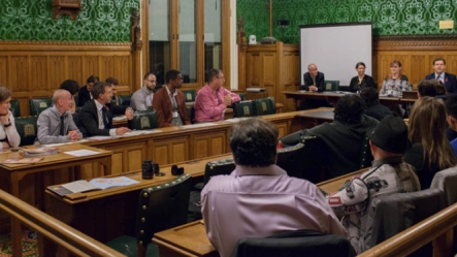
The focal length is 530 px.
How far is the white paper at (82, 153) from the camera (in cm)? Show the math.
Endpoints: (67, 154), (97, 151)
Actual size ≈ 27.5 cm
Apparent size = sqrt((97 - 67)^2 + (154 - 151)^2) = 30 px
Distance from the camera = focal length * actual size / apparent size = 530 * 27.5 / 30 = 485.8 cm
